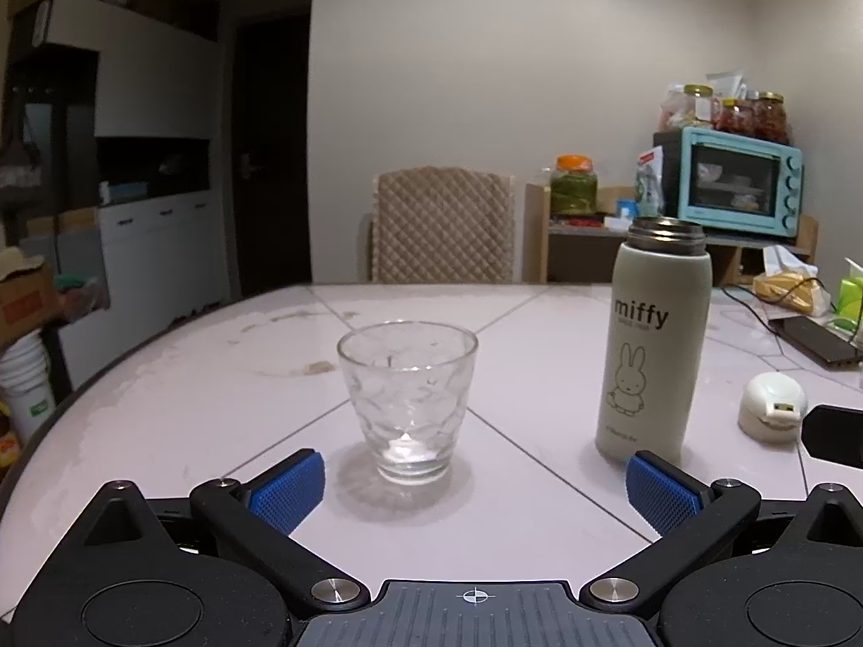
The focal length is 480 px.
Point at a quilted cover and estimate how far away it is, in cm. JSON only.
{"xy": [442, 222], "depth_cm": 138.5}
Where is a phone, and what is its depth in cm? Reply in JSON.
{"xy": [798, 330], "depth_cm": 57.0}
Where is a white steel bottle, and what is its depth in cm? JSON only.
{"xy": [664, 268], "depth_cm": 26.6}
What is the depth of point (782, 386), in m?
0.34
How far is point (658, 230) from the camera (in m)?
0.27
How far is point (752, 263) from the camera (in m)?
1.26
